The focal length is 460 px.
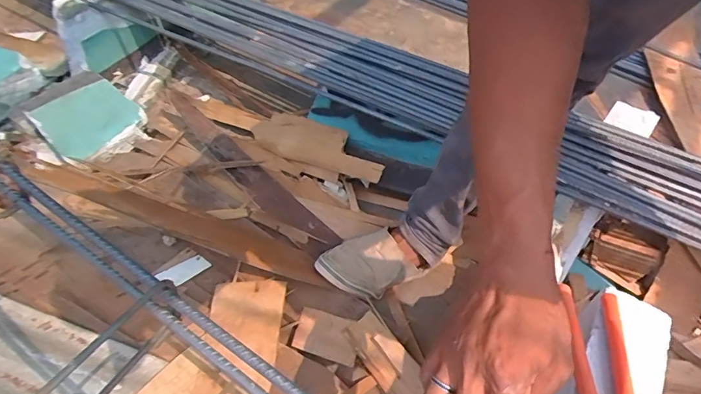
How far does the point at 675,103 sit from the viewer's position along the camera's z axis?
1.092m

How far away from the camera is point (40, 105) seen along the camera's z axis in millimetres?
945

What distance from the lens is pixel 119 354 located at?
623 mm

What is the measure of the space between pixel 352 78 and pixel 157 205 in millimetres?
415

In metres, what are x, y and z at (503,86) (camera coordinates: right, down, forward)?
(0.111, -0.080, 0.331)

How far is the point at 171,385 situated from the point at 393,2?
45.80 inches

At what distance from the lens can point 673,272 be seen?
74.6cm

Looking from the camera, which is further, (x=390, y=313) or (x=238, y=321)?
(x=390, y=313)

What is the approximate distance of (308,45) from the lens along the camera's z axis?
34.94 inches

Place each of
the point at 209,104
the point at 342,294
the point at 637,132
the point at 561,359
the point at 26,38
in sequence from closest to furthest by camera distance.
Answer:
the point at 561,359 → the point at 342,294 → the point at 637,132 → the point at 209,104 → the point at 26,38

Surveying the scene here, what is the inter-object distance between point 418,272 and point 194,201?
0.399 m

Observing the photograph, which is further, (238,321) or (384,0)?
(384,0)

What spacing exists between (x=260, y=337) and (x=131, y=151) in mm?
552

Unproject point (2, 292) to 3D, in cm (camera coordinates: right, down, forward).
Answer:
(-51.3, 14.1, 68.1)

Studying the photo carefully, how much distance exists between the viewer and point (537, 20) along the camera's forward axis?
1.041 feet

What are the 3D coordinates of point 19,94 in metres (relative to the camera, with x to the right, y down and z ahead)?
(-0.728, -0.226, 1.022)

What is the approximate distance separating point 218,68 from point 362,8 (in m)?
0.473

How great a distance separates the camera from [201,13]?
1.010 metres

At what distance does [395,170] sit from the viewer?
0.895 meters

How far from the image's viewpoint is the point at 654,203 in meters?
0.684

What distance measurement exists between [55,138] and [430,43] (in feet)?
2.946

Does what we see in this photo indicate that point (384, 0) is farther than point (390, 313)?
Yes

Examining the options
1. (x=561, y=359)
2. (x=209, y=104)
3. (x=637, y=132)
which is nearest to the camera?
(x=561, y=359)
